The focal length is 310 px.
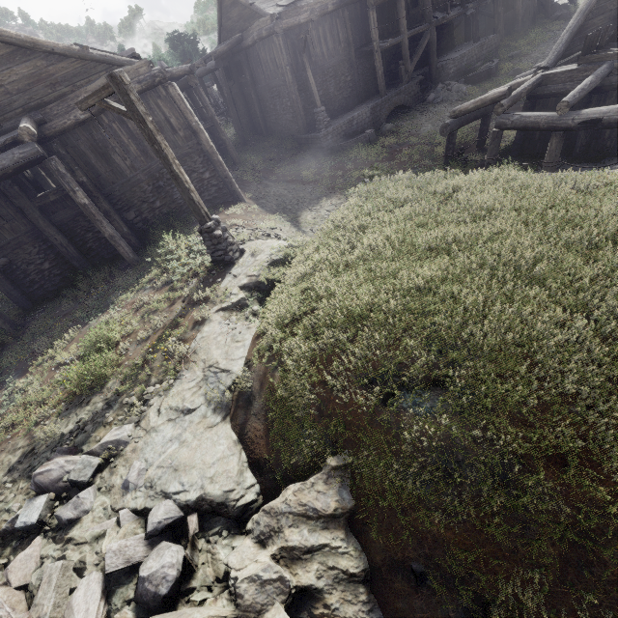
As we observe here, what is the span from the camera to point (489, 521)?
328cm

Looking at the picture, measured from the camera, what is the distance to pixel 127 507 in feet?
14.7

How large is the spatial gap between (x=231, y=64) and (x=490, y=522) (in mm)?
28804

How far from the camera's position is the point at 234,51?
857 inches

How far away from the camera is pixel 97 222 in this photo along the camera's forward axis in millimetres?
10625

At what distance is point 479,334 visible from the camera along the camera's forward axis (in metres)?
3.99

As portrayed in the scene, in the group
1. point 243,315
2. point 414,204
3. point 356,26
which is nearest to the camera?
point 414,204

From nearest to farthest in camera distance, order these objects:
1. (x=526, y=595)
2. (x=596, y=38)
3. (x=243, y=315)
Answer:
(x=526, y=595) < (x=243, y=315) < (x=596, y=38)

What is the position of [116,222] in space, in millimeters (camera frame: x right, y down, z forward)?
(-7798, -3498, 12508)

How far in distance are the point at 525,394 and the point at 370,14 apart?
22.8m

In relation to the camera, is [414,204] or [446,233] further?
[414,204]

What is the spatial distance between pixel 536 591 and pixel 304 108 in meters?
23.0

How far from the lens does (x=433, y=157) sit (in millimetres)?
16109

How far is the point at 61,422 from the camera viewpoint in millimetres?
6234

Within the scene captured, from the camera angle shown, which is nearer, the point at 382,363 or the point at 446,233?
the point at 382,363

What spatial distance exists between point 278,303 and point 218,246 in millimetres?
3443

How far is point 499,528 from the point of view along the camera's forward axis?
10.5ft

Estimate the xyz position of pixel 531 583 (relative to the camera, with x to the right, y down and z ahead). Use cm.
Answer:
(217, 268, 301)

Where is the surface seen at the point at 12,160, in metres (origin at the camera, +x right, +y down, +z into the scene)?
(-8.78, -4.38, 9.14)

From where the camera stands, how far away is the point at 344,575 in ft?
12.1

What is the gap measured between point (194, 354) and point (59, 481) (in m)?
2.88

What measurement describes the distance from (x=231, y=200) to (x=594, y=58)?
1446 cm
